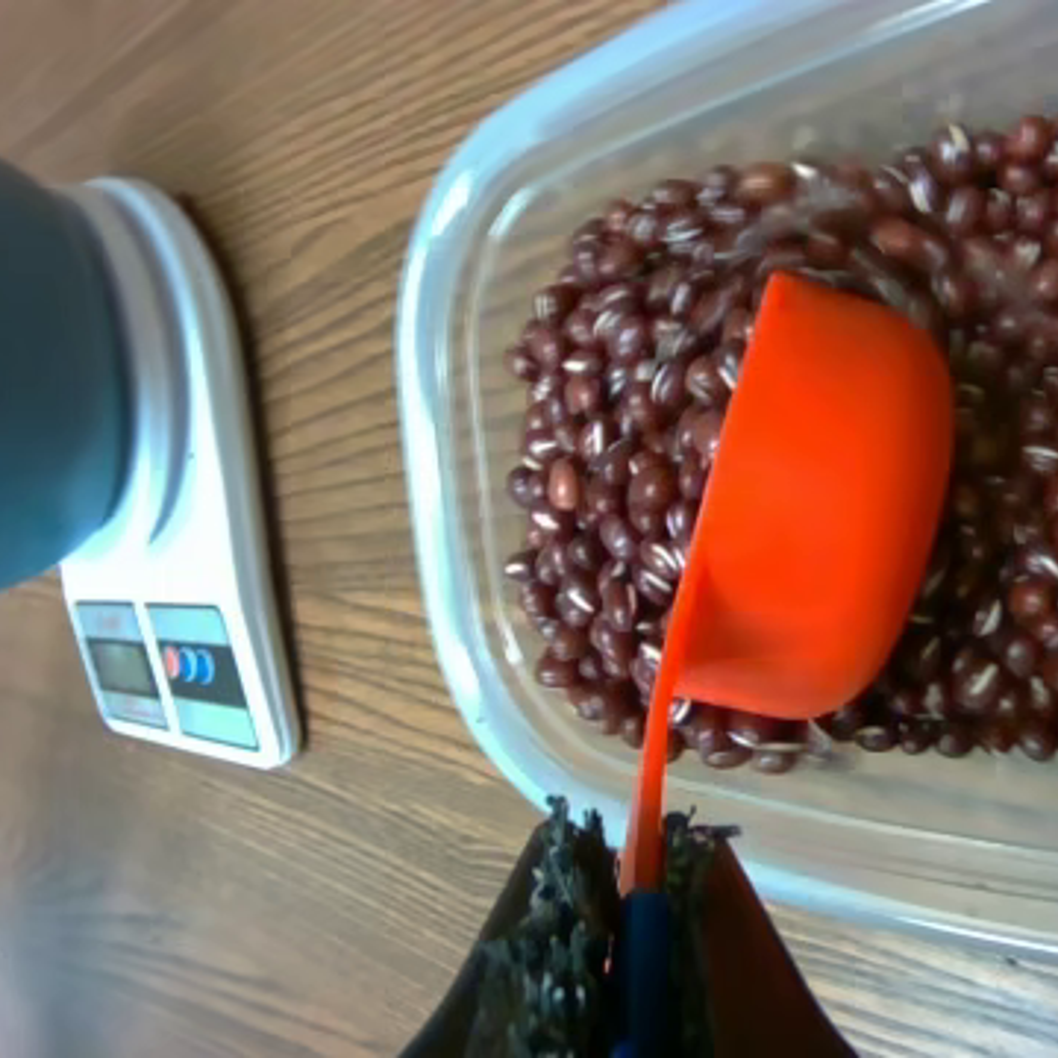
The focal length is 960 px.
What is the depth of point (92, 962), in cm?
52.1
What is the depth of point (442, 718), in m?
0.292
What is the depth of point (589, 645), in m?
0.157
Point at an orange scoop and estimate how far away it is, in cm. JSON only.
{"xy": [827, 483], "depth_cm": 11.6}
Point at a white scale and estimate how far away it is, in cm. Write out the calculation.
Location: (168, 577)
Edge pixels: (108, 181), (195, 751)
Size in pixels = √((195 - 108)² + (751 - 181)²) = 577 px
Physical size ≈ 21.3 cm
Depth = focal length · physical size / size in pixels = 960 · 21.3 / 577 = 35.4 cm
